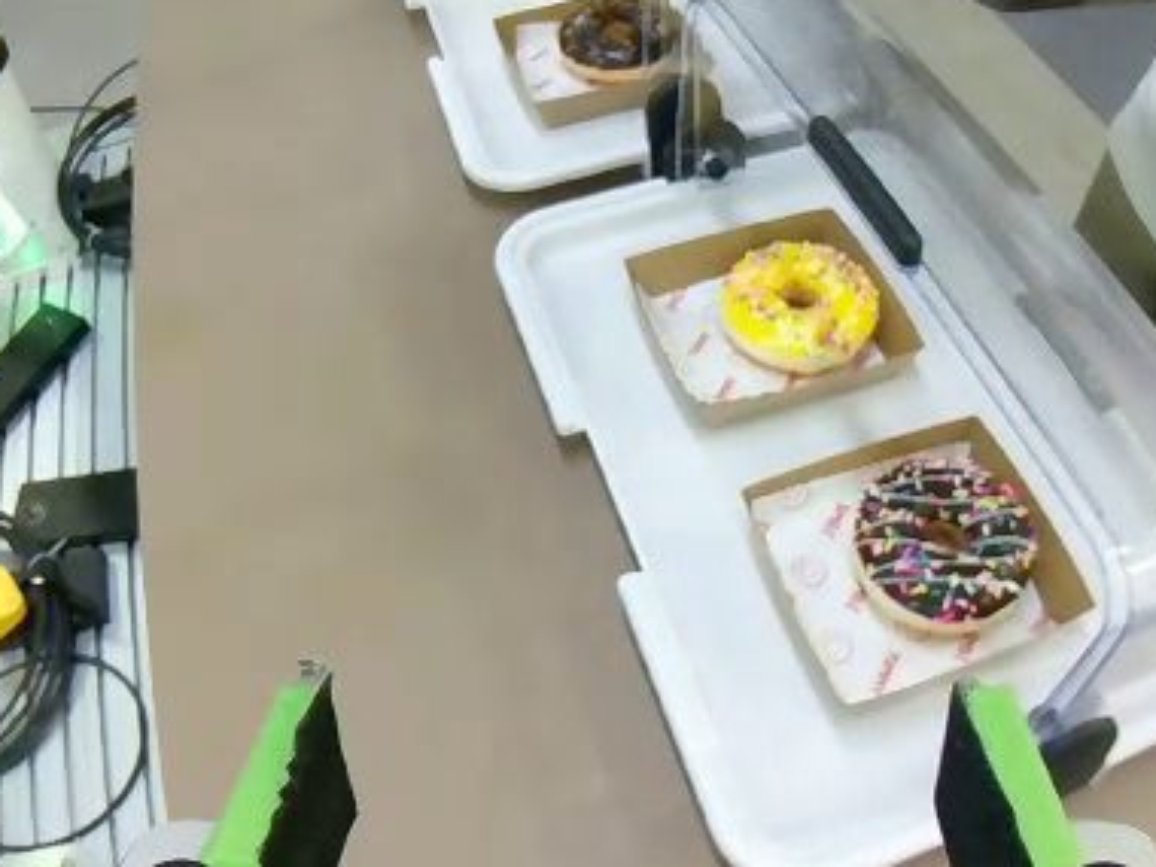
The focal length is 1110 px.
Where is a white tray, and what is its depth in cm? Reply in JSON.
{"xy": [810, 783], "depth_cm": 48.7}
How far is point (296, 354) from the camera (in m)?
0.69
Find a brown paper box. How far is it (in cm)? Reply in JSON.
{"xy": [661, 272], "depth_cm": 68.2}
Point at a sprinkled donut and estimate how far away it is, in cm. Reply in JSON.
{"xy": [944, 533], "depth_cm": 52.6}
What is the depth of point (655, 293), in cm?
68.5
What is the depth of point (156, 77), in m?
0.93
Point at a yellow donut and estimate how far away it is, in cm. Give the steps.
Location: (804, 305)
Edge pixels: (725, 307), (877, 307)
Size in pixels = 877 - 725 = 152 px
Real size ≈ 9.0 cm
Distance = focal length · real size / size in pixels = 1110 · 9.0 / 152 = 65.7 cm
